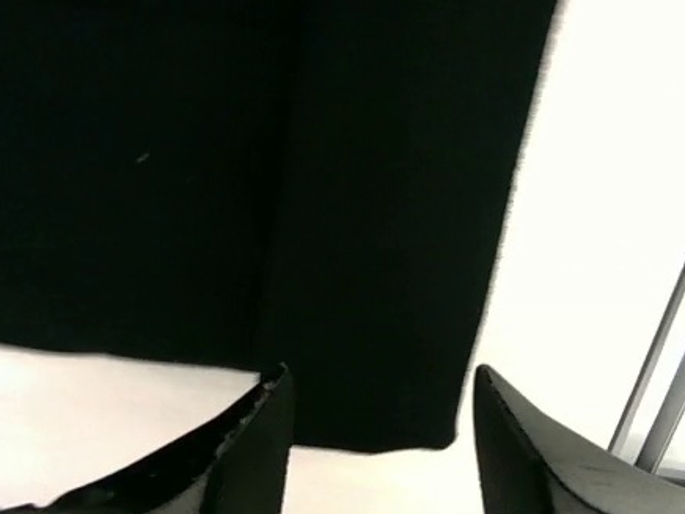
What distance separates the spot at pixel (506, 68) from the camera?
(A) 18 cm
(B) 27 cm
(C) 12 cm
(D) 8 cm
=> A
If you measured straight from the black t-shirt at (187, 126) to the spot at pixel (363, 190) with a ruler, what would you get?
(A) 2 cm
(B) 1 cm
(C) 6 cm
(D) 3 cm
=> C
the depth at the spot at pixel (3, 14)?
(A) 18 cm
(B) 27 cm
(C) 39 cm
=> A
Work out how far the black t-shirt at (187, 126) is from the camera's viewpoint.
(A) 19 cm
(B) 10 cm
=> A
distance camera the spot at pixel (501, 194)
(A) 19 cm
(B) 35 cm
(C) 11 cm
=> A
The spot at pixel (360, 429) or the spot at pixel (451, 54): which one is nearer the camera?
(A) the spot at pixel (360, 429)
(B) the spot at pixel (451, 54)
=> B
